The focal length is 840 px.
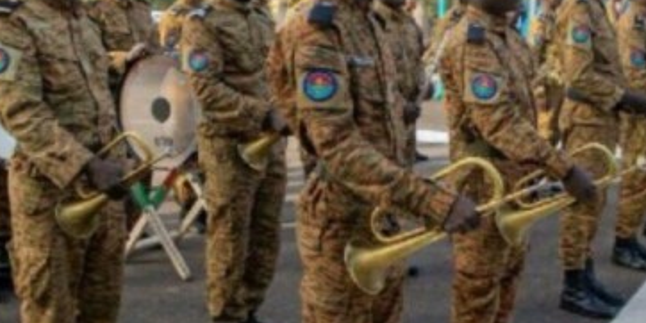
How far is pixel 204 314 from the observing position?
206 inches

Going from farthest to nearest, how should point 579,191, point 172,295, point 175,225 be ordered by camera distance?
point 175,225, point 172,295, point 579,191

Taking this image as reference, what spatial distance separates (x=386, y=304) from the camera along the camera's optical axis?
9.92ft

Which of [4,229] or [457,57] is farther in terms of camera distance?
[4,229]

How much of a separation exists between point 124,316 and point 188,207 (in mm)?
2185

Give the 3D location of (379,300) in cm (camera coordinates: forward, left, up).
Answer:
(300, -20, -50)

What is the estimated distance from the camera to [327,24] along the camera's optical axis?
2.67 m

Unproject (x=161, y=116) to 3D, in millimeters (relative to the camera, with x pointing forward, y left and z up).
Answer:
(5208, 980, 275)

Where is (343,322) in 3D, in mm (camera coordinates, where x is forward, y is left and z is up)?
(2860, -72, -546)

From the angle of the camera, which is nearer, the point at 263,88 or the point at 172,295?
the point at 263,88

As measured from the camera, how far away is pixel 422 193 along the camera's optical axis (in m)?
2.61

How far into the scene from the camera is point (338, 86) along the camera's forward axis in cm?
264

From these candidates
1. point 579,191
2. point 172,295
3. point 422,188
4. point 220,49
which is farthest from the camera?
point 172,295

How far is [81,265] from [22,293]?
0.25 m

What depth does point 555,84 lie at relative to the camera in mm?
8884

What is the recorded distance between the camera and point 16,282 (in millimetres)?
3667

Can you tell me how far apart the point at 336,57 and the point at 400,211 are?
0.53m

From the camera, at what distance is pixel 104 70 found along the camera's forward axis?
12.7 feet

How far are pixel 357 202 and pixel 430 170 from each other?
6935mm

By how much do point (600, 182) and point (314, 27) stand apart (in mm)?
1591

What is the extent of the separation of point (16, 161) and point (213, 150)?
44.7 inches

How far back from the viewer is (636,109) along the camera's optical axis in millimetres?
5063
